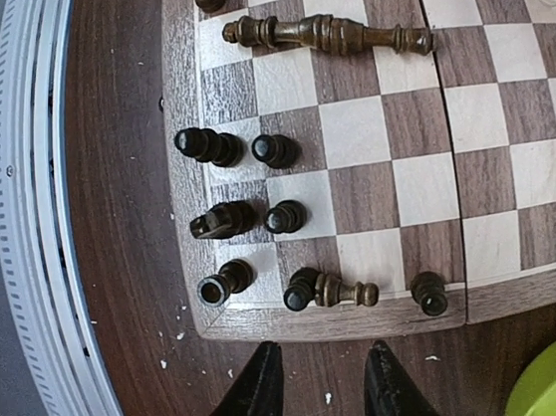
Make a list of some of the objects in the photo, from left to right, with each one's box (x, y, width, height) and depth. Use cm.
black chess piece: [174, 127, 70, 40], 12.9 cm
black chess piece: [189, 201, 68, 39], 13.2 cm
black chess piece: [198, 259, 56, 48], 14.9 cm
black chess piece: [251, 134, 49, 35], 14.6 cm
black chess piece: [264, 200, 43, 34], 13.4 cm
black chess piece: [284, 268, 36, 44], 13.2 cm
black chess piece: [411, 272, 37, 44], 12.9 cm

